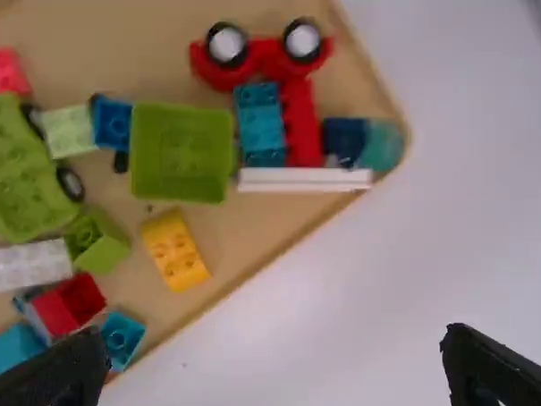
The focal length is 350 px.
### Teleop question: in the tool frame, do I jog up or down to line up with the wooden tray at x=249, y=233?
down

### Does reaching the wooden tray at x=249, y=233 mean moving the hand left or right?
left

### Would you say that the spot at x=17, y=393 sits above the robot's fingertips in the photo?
no

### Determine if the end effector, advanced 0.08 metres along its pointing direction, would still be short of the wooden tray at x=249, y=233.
yes

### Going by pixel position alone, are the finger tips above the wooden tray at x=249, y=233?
no

